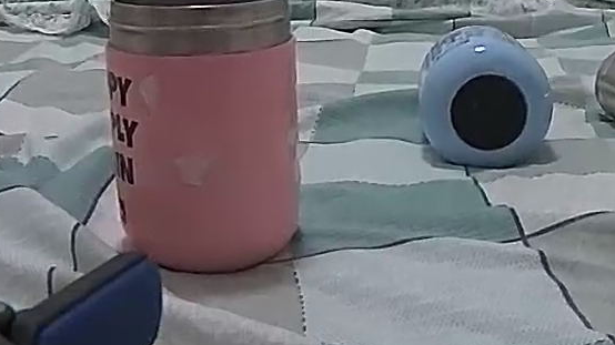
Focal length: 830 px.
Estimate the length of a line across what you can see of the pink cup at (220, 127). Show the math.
Real size ≈ 7.8 cm
Endpoints: (110, 132), (297, 125)
Size in the image = sqrt((297 - 110)^2 + (132 - 125)^2) = 187 px
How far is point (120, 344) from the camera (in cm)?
12.2
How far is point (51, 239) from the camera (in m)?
0.304
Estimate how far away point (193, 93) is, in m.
0.311
